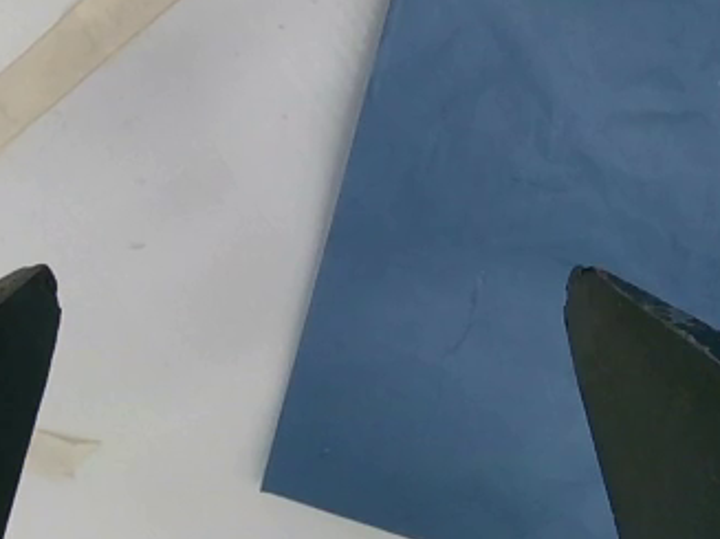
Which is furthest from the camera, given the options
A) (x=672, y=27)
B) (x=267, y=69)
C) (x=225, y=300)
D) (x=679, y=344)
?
(x=225, y=300)

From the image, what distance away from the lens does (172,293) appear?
1.222 ft

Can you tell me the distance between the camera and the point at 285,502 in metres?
0.403

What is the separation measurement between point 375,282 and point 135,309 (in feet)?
0.354

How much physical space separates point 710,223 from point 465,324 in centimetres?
10.3

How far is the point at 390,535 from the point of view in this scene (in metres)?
0.403

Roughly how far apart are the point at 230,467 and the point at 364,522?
6.6 cm

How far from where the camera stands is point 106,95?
1.129 ft

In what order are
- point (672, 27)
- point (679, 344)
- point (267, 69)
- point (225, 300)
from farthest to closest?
point (225, 300), point (267, 69), point (672, 27), point (679, 344)

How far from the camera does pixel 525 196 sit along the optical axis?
1.104ft

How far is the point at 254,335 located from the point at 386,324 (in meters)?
0.058

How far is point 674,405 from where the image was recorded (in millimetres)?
106

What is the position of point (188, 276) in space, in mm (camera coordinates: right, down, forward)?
(-73, 3, 369)

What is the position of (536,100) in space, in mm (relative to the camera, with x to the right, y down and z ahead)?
(68, -64, 323)

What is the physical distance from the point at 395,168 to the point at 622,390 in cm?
22.4

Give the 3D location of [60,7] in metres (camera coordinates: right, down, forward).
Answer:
(-0.120, -0.105, 0.333)

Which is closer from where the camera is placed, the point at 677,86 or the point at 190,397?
the point at 677,86

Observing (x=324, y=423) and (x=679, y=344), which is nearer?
(x=679, y=344)

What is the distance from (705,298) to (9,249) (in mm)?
294

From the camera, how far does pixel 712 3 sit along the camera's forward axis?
11.96 inches

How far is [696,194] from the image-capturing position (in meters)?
0.329

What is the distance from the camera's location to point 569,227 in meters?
0.339

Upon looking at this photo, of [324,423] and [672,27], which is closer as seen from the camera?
[672,27]
